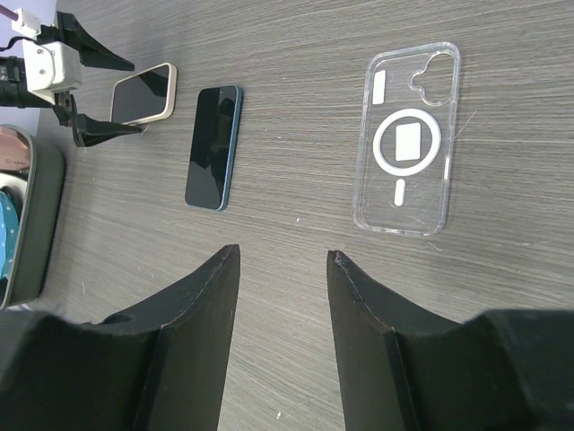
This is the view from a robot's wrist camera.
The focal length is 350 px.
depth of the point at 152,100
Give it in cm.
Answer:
Roughly 49.2 cm.
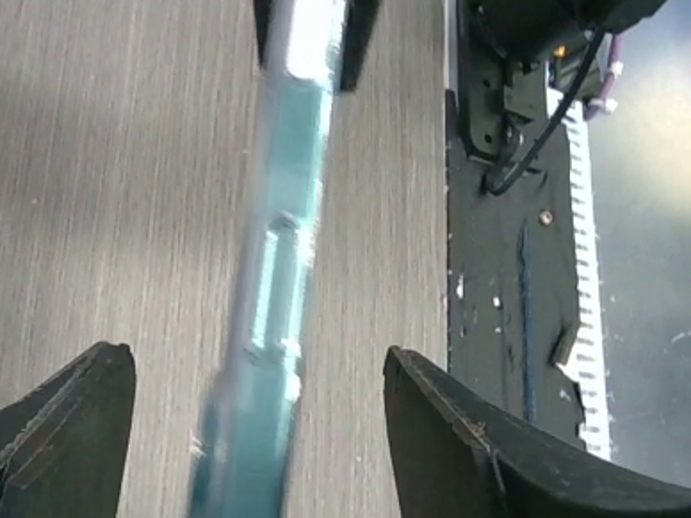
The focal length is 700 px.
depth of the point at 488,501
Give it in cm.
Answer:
Roughly 8.3 cm.
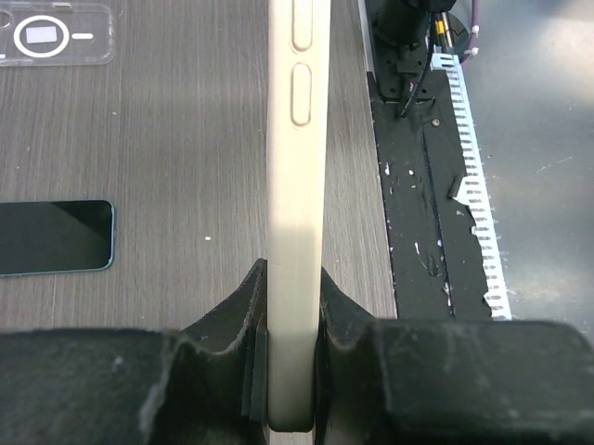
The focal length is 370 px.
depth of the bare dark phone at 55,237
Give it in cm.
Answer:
Roughly 34.4 cm.
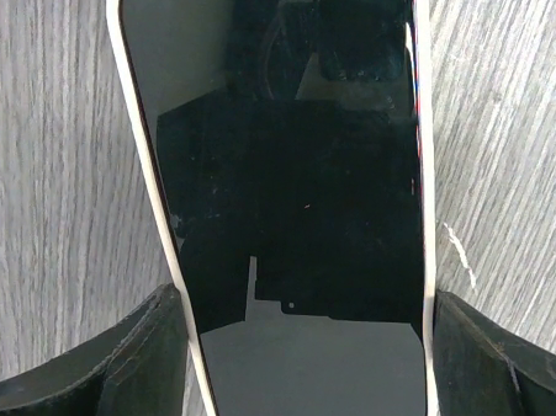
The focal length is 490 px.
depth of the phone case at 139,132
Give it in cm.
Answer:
Roughly 13.1 cm.
